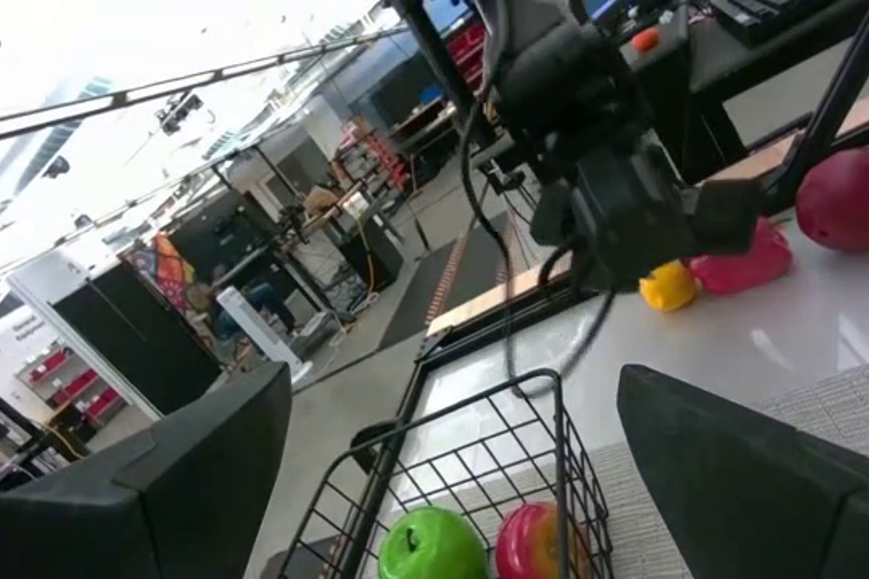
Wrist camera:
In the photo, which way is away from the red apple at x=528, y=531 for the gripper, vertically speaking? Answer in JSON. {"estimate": "up"}
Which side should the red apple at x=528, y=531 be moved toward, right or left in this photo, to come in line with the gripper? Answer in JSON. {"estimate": "left"}
